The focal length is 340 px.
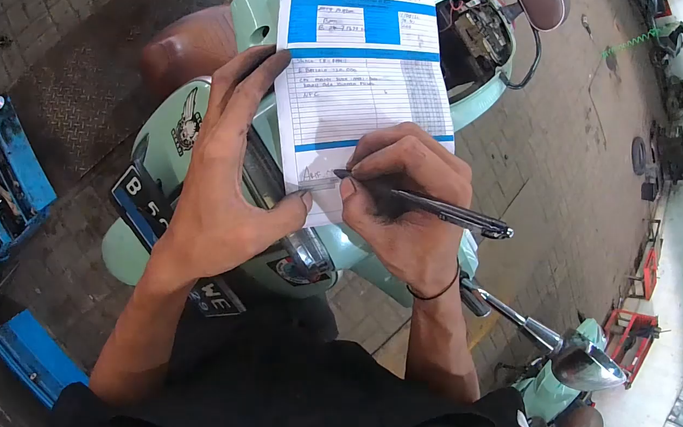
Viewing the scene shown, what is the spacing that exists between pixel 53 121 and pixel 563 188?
3.126 m

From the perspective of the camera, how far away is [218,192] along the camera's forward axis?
0.200 meters

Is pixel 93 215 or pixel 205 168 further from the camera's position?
pixel 93 215

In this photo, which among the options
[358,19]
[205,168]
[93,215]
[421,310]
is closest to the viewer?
[205,168]

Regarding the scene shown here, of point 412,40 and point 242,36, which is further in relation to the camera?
point 242,36

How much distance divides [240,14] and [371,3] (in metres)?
0.151

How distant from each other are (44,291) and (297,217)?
58.99 inches

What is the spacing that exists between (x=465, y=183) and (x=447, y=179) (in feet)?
0.055

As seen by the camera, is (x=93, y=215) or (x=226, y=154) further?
(x=93, y=215)

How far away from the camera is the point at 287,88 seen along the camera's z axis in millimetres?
236

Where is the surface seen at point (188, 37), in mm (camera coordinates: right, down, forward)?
(-461, -541, 853)

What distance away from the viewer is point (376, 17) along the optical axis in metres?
0.242

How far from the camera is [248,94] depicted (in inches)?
8.01

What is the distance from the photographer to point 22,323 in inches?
34.31

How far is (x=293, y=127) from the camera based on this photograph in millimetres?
238

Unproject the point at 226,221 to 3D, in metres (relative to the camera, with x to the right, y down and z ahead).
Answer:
(-0.073, 0.006, 0.204)

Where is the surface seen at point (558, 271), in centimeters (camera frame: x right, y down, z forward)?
(173.0, 48.6, 222.8)

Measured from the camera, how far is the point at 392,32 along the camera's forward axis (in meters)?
0.250

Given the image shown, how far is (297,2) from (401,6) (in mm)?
96

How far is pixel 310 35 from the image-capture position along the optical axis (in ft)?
0.753

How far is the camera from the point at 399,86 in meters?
0.261

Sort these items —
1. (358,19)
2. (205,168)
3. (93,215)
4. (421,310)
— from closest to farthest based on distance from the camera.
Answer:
(205,168) < (358,19) < (421,310) < (93,215)

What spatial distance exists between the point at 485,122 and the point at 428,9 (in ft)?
5.654
